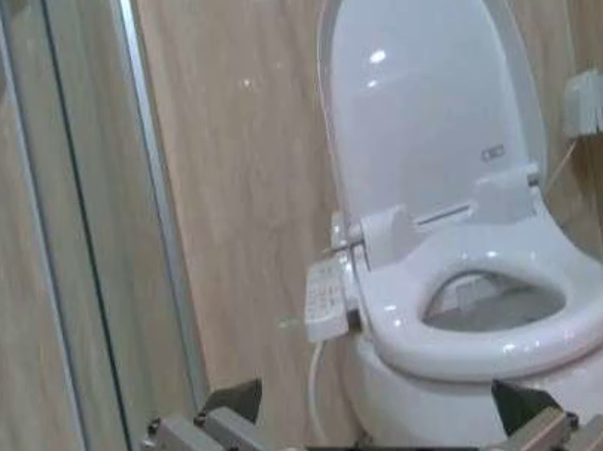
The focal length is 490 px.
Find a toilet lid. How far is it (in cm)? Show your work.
Location: (429, 96)
Edges: (322, 91), (525, 52)
Span in pixels = √((525 - 322)² + (91 - 52)²) = 207 px
Actual span ≈ 39.0 cm
Depth = focal length · actual span / span in pixels = 490 · 39.0 / 207 = 92.3 cm
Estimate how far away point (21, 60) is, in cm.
75.0
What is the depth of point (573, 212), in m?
1.260
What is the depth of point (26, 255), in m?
1.143
